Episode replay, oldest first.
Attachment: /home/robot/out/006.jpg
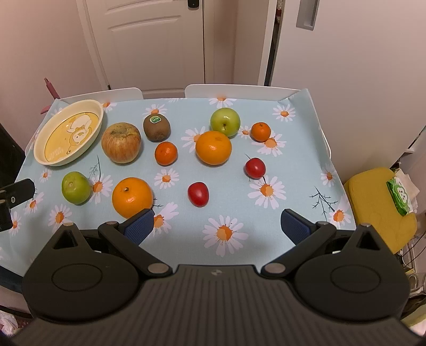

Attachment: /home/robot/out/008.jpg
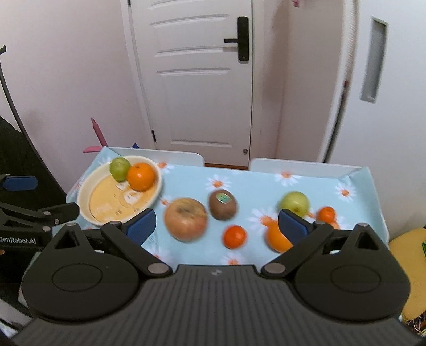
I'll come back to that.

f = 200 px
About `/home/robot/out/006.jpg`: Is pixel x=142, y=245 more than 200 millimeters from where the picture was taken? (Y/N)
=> Y.
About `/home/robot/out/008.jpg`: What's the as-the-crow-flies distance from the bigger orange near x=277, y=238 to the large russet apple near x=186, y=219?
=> Best guess: 142 millimeters.
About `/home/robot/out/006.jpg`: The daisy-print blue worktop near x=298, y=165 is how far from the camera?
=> Close to 338 millimeters.
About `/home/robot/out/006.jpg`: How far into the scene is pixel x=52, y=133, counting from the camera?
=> Looks like 378 millimeters.
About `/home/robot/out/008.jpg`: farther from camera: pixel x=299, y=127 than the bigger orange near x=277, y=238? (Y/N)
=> Y.
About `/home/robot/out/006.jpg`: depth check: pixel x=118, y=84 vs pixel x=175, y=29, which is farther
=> Pixel x=118, y=84 is more distant.
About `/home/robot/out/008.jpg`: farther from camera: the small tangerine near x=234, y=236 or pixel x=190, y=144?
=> Pixel x=190, y=144.
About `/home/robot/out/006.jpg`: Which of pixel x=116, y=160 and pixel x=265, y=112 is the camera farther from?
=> Pixel x=265, y=112, I'd say.
